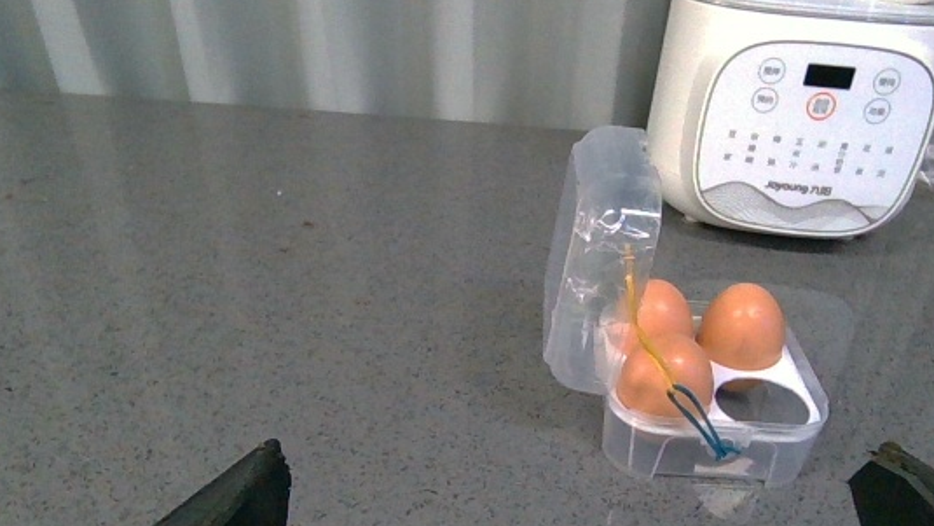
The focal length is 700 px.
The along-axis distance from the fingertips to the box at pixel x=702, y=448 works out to 16 centimeters.
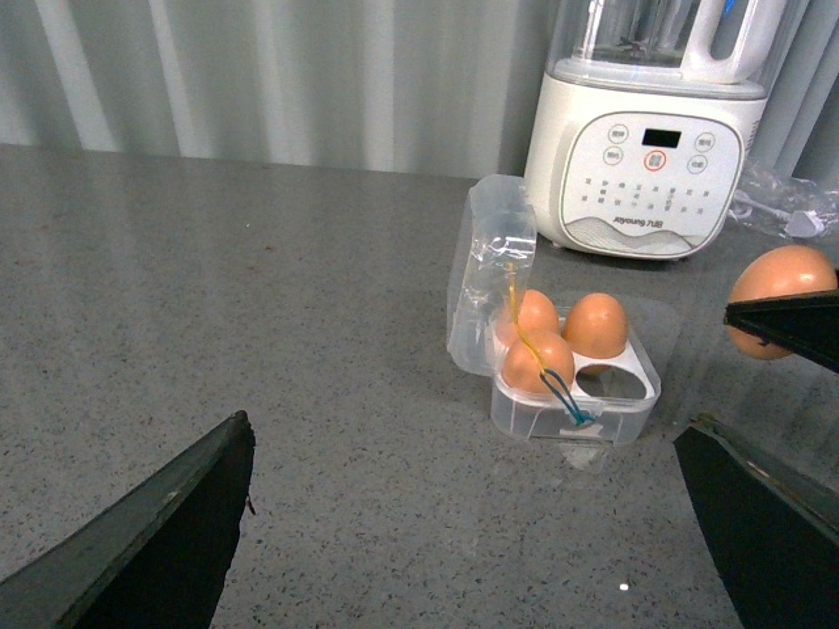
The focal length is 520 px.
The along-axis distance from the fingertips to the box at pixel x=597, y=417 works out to 16 centimeters.
